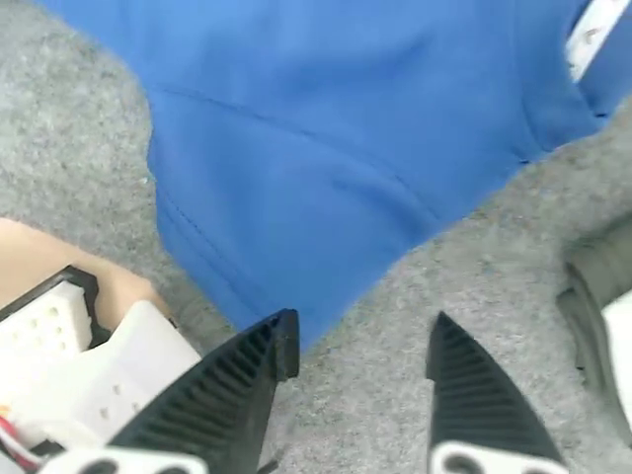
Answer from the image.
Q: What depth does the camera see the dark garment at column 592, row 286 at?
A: around 8.1 in
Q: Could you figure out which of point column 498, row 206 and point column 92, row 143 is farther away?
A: point column 498, row 206
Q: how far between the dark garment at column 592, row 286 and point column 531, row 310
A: around 1.7 in
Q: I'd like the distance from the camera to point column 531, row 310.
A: around 9.6 in
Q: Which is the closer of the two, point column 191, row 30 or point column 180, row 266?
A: point column 191, row 30
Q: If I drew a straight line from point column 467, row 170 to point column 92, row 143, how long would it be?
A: around 6.5 in
